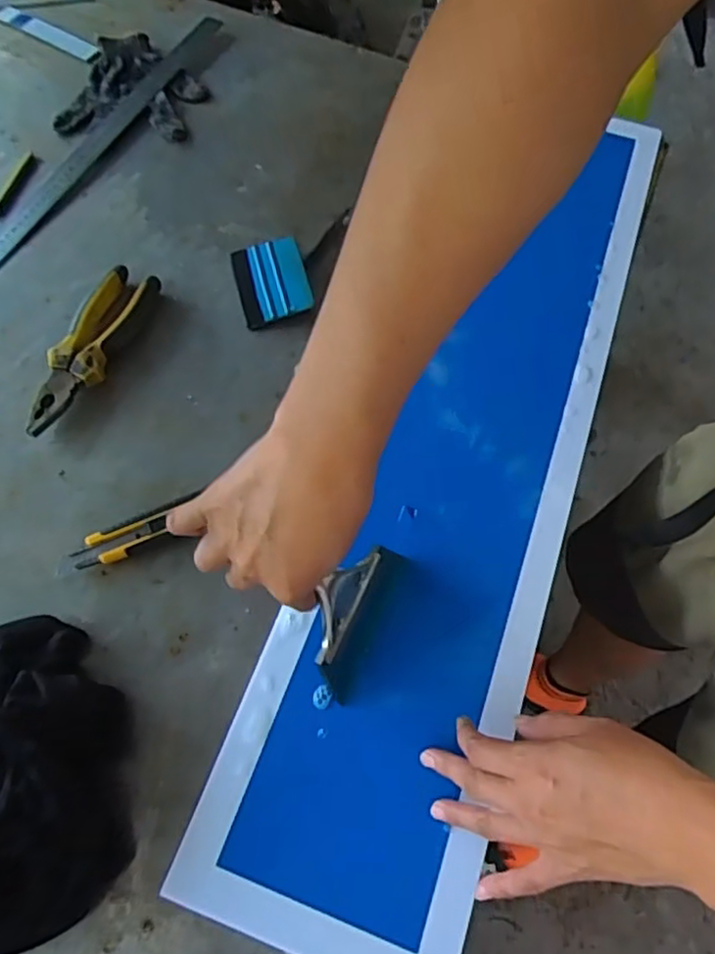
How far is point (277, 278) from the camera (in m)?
0.651
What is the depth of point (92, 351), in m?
0.593
